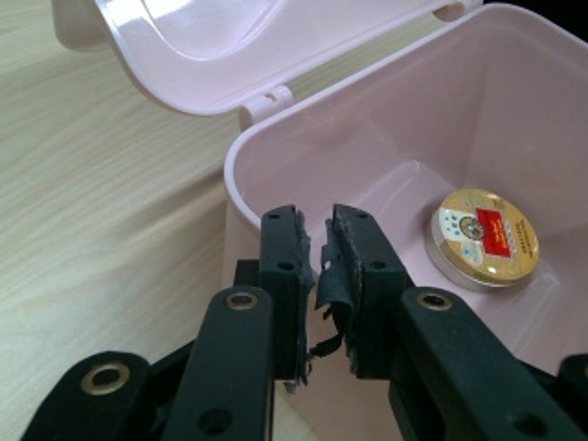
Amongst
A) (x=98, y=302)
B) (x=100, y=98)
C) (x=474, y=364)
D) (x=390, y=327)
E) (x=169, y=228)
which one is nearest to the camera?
(x=474, y=364)

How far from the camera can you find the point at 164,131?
292 mm

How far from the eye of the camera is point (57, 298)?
0.695ft

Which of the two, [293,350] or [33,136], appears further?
[33,136]

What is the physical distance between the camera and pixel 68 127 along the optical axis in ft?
0.906

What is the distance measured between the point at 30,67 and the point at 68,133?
0.261ft

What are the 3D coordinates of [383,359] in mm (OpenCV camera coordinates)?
(18, 28, 81)

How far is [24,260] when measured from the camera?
0.220 meters

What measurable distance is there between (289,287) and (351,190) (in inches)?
8.05

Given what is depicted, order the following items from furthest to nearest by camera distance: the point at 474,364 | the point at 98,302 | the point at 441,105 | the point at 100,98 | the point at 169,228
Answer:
the point at 100,98 > the point at 441,105 > the point at 169,228 > the point at 98,302 > the point at 474,364

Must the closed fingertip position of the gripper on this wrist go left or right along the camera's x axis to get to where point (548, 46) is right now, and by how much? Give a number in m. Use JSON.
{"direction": "right", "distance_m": 0.135}

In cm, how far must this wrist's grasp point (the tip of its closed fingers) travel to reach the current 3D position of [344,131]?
9.7

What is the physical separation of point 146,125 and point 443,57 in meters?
0.205

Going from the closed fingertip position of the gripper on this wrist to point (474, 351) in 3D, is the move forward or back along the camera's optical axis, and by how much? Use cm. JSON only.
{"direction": "back", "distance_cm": 5.4}

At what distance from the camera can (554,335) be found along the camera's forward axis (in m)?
0.259

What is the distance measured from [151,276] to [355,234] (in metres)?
0.170

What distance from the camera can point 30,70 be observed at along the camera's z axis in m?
0.300

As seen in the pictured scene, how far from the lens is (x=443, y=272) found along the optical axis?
0.867ft

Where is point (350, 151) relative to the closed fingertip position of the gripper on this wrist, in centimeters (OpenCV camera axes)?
(2.5, -4.5, 10.6)

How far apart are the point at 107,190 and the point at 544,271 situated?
0.993ft

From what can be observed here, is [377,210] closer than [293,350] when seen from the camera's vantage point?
No

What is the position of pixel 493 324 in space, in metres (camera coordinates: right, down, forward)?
(0.126, 0.066, 0.255)

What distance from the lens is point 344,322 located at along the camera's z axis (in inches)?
3.31

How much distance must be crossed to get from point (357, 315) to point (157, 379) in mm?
39

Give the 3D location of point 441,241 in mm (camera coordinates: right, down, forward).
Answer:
(95, 14, 258)

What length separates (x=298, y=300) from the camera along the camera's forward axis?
3.14 inches

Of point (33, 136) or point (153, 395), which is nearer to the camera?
point (153, 395)
